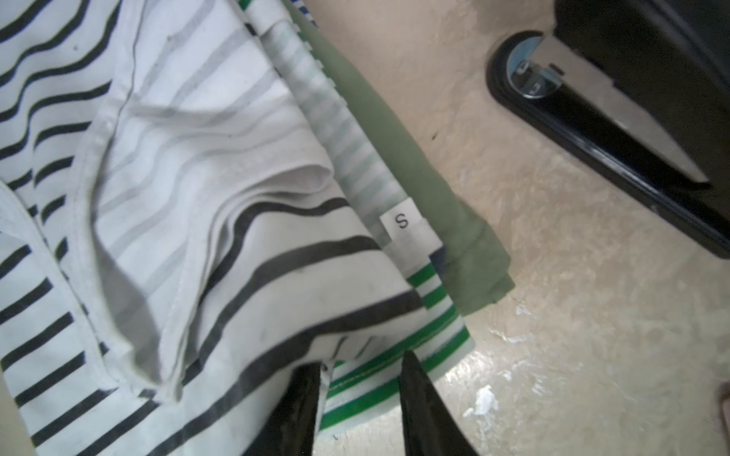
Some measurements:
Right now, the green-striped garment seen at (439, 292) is 1.7 inches from the gripper tips.
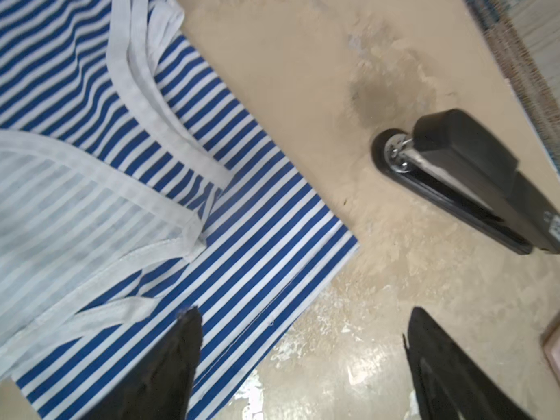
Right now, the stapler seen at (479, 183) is 5.5 inches from the gripper tips.
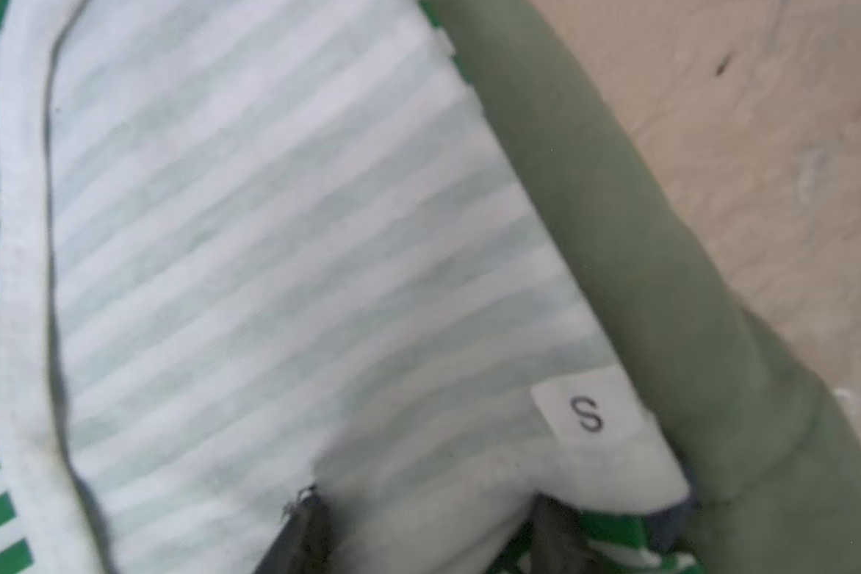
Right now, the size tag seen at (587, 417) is 1.5 inches from the gripper tips.
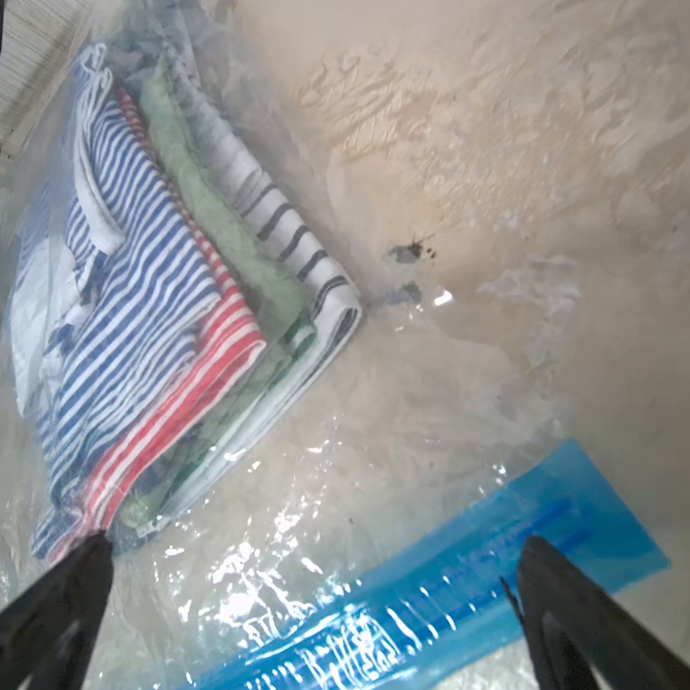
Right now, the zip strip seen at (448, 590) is 2.4 inches from the gripper tips.
